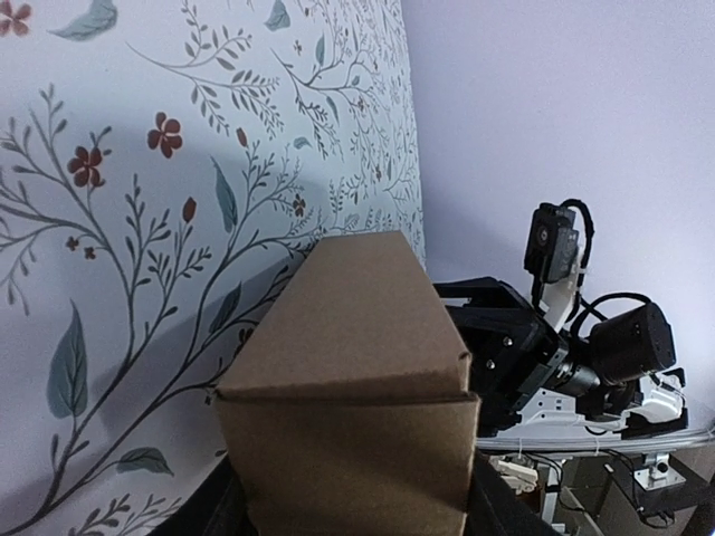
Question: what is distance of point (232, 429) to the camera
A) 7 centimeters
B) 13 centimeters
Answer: A

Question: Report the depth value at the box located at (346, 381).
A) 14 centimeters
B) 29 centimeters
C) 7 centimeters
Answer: C

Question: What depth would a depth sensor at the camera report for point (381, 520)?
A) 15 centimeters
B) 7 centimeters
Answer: B

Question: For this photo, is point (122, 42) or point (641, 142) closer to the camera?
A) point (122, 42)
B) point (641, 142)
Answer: A

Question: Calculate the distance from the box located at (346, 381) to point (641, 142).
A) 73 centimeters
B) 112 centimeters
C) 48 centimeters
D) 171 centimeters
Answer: A

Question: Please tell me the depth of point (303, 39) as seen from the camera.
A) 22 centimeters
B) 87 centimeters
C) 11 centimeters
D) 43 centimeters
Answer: A

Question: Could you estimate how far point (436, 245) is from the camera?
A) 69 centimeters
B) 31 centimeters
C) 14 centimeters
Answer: A

